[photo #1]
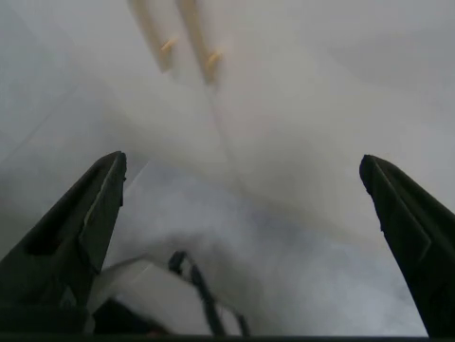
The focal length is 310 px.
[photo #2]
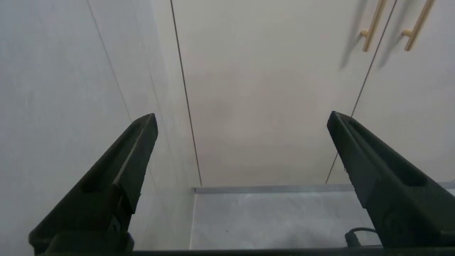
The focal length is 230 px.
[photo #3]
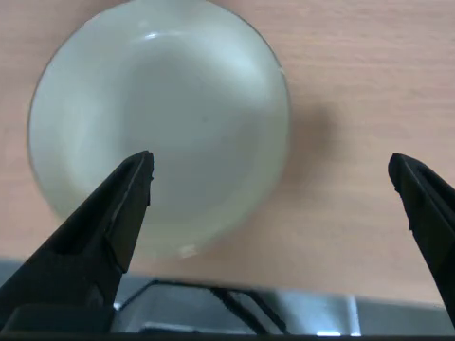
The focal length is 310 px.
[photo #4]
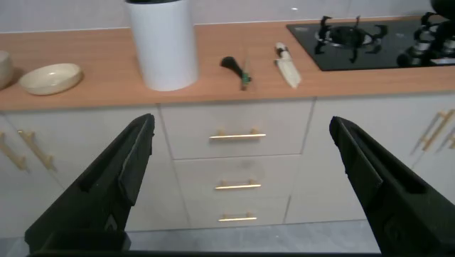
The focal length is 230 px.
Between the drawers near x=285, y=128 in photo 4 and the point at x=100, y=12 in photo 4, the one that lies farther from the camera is the point at x=100, y=12 in photo 4.
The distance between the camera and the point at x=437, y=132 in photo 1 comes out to 0.291m.
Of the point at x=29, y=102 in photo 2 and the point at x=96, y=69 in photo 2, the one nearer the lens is the point at x=29, y=102 in photo 2.
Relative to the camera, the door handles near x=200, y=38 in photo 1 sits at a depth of 0.364m.
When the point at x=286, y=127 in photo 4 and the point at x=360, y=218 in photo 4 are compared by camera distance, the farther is the point at x=360, y=218 in photo 4.
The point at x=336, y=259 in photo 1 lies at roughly 0.776m from the camera.
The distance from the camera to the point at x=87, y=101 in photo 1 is 0.783m.
